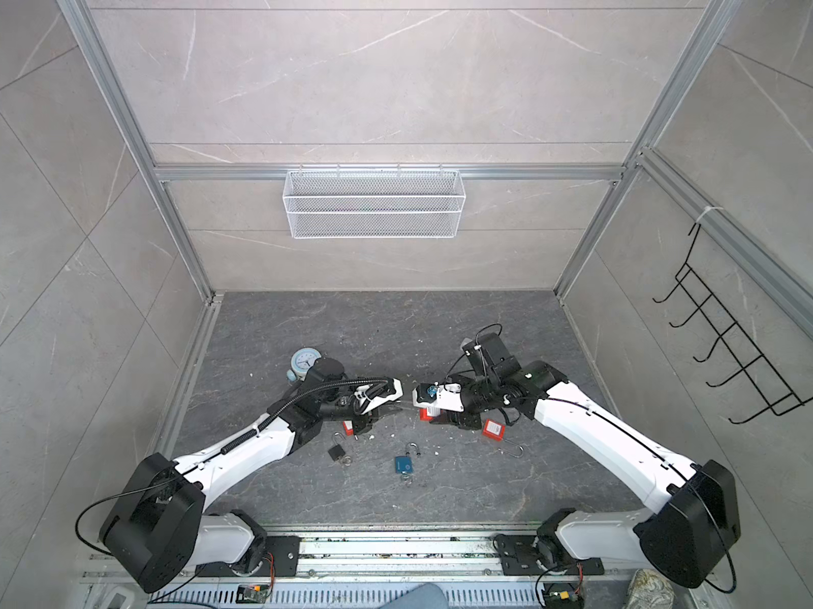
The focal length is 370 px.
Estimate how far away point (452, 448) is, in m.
0.903
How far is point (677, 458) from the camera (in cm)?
44.1
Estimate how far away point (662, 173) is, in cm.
82.2
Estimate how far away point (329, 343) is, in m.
1.104
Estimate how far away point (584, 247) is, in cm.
111.3
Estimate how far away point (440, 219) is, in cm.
100.0
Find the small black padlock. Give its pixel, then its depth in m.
(337, 451), 0.893 m
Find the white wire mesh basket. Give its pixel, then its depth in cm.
(338, 202), 91.9 cm
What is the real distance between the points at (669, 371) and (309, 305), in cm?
96.6
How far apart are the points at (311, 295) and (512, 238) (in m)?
0.653
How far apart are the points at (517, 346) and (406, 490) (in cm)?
54.4
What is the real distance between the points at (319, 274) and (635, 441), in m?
0.959
